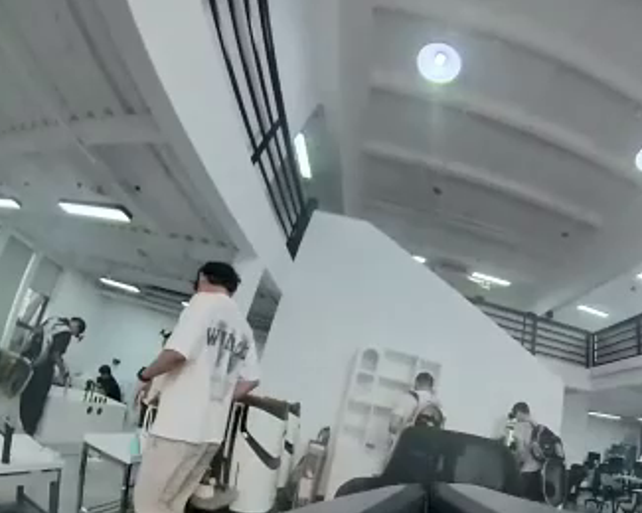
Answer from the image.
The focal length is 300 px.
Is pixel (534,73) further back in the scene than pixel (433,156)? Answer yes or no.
no
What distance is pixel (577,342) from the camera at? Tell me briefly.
Estimated at 13.6 feet.
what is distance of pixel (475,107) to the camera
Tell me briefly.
I'd estimate 14.8 feet.
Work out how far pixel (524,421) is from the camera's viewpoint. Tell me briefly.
I'd say 8.4 feet.
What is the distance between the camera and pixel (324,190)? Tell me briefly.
20.3 feet or so.
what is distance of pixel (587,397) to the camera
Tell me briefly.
The depth is 11.9 feet.
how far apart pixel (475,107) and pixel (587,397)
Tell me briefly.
Somewhere around 18.9 feet.
